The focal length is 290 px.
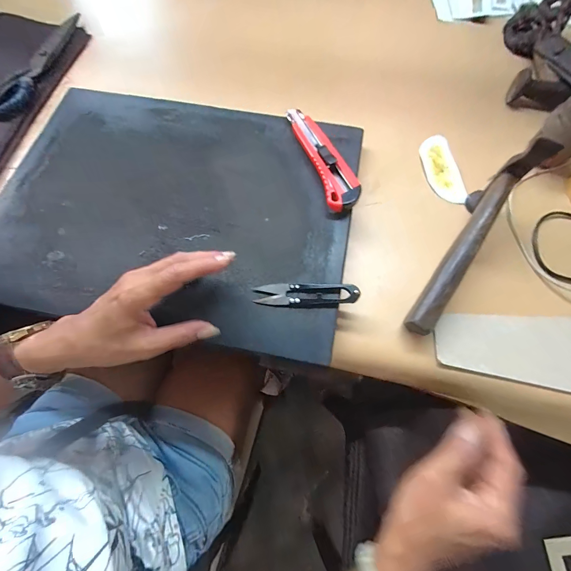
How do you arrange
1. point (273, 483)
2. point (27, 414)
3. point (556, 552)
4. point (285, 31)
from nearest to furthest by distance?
point (556, 552), point (27, 414), point (285, 31), point (273, 483)

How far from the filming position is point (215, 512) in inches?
13.89

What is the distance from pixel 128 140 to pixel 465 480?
48.3cm

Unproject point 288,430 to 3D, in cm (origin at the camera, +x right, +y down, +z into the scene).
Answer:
(1.2, 51.7, 103.3)

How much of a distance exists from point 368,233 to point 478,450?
8.80 inches

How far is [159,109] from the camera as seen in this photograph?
1.205 ft

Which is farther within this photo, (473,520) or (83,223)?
(83,223)

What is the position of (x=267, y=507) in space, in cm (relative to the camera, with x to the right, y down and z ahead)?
(-6.0, 74.1, 96.6)

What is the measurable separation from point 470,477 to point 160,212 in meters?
0.37

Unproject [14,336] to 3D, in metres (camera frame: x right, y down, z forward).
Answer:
(-0.214, 0.040, 0.229)

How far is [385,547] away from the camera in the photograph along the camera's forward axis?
0.704ft

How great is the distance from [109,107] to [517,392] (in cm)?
56.7

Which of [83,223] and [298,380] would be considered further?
[298,380]

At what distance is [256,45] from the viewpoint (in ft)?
2.28

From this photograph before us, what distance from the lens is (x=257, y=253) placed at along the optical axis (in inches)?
11.79

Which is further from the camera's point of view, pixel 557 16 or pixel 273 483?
pixel 273 483

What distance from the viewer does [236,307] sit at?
10.87 inches

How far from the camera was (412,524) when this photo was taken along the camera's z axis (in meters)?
0.21

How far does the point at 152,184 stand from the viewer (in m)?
0.33

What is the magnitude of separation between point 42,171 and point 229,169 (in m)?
0.21

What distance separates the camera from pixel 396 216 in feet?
1.14

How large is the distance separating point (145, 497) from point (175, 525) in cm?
4.4

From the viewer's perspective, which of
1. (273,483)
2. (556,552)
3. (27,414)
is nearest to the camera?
(556,552)
